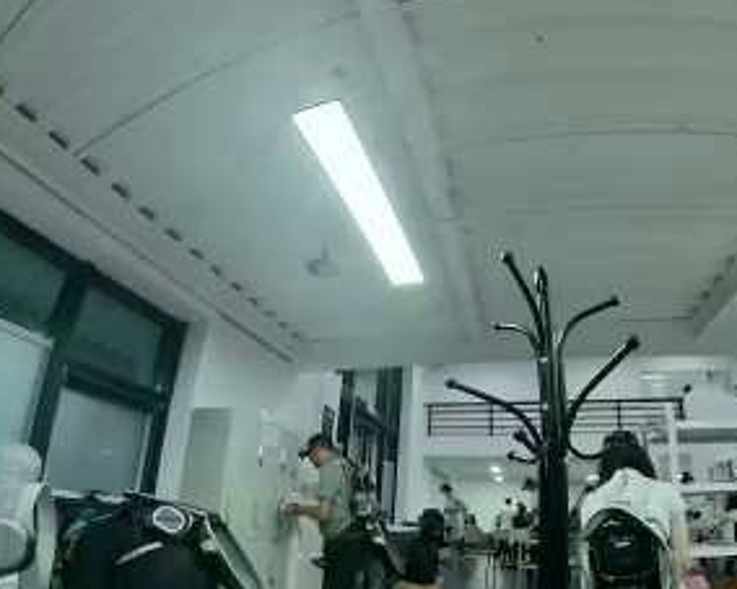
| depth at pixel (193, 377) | 2.89 m. |
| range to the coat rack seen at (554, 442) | 0.62 m. |
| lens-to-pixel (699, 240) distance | 2.10 m. |
